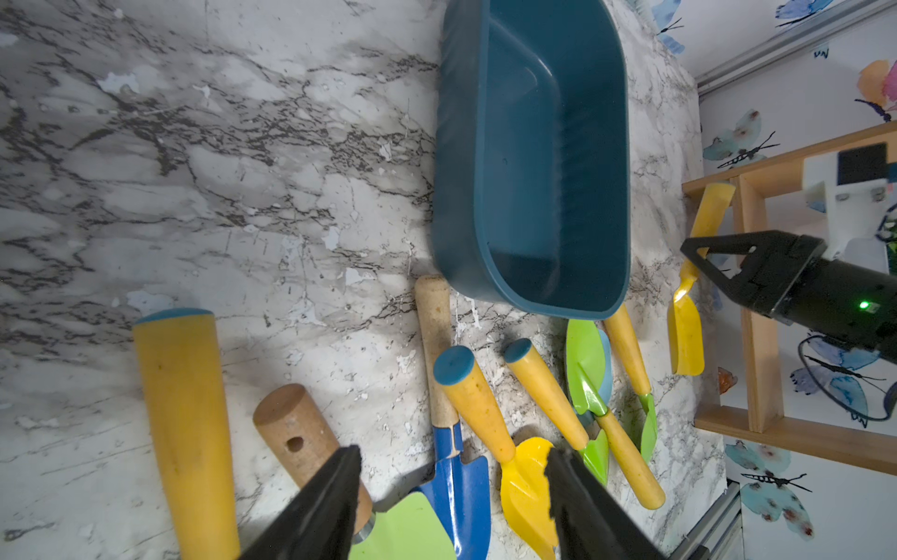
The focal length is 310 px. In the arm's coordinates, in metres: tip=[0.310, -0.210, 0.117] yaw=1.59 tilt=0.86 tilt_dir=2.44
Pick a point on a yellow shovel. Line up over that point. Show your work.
Yellow shovel: at (683, 319)
Spot straight below the gripper: (338, 403)
Gap right in the picture ~ 0.367 m
Gap up in the picture ~ 0.049 m
Picture right, in the arm's axes = (cos(yaw), sin(yaw)) = (cos(1.59), sin(1.59)) = (-0.019, 1.000)
Picture up, in the arm's axes = (-sin(yaw), cos(yaw)) = (-1.000, -0.019)
Move = gap right * picture right + gap up * picture up = 0.367 * (-0.019, 1.000) + 0.049 * (-1.000, -0.019) = (-0.056, 0.366) m
New position = tip + move = (0.310, -0.210) + (-0.056, 0.366) = (0.254, 0.156) m
Distance to move = sqrt((-0.056)**2 + 0.366**2) = 0.370 m
Lined up before moving (within 0.02 m)? 0.370 >= 0.02, so no
